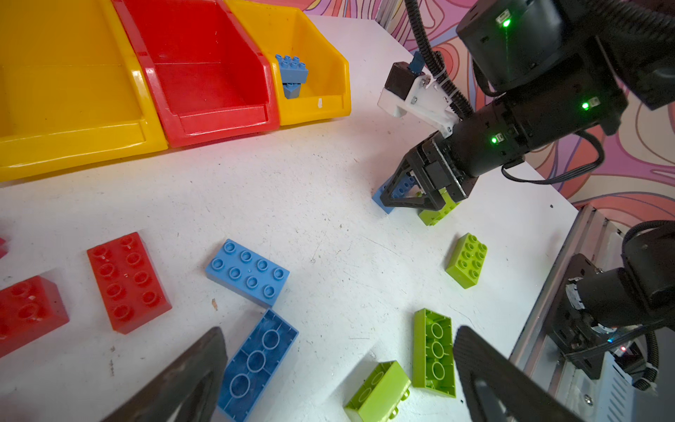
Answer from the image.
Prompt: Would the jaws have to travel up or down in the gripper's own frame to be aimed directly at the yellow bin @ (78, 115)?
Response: up

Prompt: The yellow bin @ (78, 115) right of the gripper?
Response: no

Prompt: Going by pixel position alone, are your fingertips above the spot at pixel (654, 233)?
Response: no

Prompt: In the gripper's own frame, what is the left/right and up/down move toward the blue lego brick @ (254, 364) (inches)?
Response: left: 2 / down: 4

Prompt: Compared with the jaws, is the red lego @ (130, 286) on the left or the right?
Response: left

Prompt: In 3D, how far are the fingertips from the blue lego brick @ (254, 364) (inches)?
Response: 5

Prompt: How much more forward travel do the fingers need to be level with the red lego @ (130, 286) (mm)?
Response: 73

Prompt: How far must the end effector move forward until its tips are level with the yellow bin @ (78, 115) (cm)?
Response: 20

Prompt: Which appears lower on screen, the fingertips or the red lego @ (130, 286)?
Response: the fingertips

